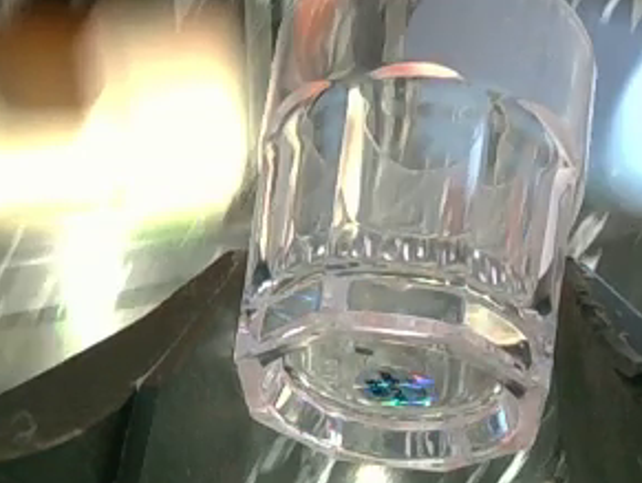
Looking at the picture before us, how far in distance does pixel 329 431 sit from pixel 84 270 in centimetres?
26.4

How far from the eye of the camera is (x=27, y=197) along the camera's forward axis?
0.869 feet

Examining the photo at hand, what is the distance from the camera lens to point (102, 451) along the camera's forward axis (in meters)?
0.074

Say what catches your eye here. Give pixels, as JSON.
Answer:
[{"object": "clear glass", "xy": [413, 192]}]

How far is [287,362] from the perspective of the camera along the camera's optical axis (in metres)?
0.125

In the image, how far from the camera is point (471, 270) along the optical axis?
12.4 cm

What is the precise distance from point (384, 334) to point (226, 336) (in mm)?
21

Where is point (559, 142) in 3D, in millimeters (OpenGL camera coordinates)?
(39, 16, -138)

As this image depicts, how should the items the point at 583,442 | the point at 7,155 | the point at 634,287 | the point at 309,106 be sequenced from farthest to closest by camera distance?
the point at 634,287, the point at 7,155, the point at 309,106, the point at 583,442

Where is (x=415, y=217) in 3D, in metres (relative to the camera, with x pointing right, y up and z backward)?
(0.014, 0.004, -0.125)

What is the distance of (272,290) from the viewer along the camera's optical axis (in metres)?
0.127

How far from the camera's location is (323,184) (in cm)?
13.1

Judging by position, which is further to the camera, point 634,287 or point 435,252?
point 634,287

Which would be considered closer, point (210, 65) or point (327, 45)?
point (327, 45)

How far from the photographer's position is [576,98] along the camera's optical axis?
14.4 cm

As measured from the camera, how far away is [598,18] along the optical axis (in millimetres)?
298

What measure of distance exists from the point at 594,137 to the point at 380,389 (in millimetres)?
184

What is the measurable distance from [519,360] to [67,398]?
0.064 m
